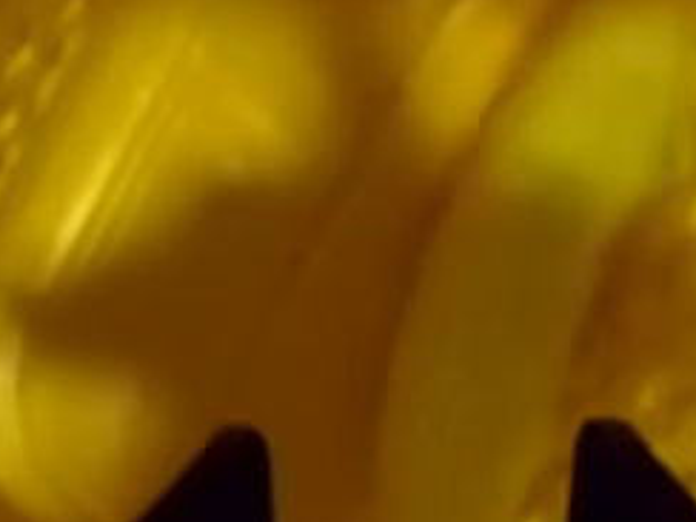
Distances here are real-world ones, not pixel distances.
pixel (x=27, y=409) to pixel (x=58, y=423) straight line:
0.8 centimeters
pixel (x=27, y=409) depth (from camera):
24.2 centimeters
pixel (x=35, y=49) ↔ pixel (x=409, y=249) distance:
9.5 centimeters
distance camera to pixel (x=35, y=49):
22.4 centimeters
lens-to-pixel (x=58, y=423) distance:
24.5 centimeters
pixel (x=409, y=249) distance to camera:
25.3 centimeters
